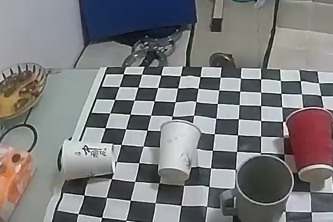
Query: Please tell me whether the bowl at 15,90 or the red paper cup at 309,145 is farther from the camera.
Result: the bowl
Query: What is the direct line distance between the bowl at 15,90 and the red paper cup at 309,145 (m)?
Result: 0.668 metres
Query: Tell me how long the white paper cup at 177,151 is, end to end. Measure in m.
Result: 0.115 metres
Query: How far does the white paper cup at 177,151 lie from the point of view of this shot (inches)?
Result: 24.1 inches
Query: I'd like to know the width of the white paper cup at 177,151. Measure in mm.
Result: 66 millimetres
